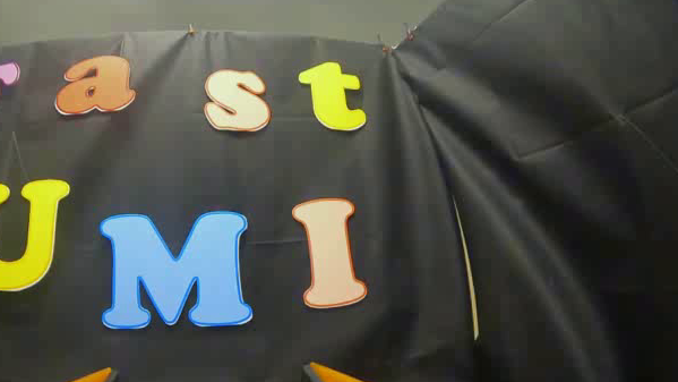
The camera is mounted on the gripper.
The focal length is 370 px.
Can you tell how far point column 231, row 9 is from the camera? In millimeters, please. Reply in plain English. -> Along the camera's viewing axis, point column 231, row 9 is 2133 mm out.
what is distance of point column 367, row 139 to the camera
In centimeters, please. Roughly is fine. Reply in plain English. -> Measured from the camera, point column 367, row 139 is 105 cm away.
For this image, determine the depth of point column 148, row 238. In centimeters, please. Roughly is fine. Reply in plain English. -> Along the camera's viewing axis, point column 148, row 238 is 69 cm out.
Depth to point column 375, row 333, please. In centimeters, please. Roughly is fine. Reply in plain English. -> The distance between the lens and point column 375, row 333 is 85 cm.
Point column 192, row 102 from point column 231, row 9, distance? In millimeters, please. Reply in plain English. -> Point column 192, row 102 and point column 231, row 9 sit about 1729 mm from each other.
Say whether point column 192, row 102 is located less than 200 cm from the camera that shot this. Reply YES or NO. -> YES
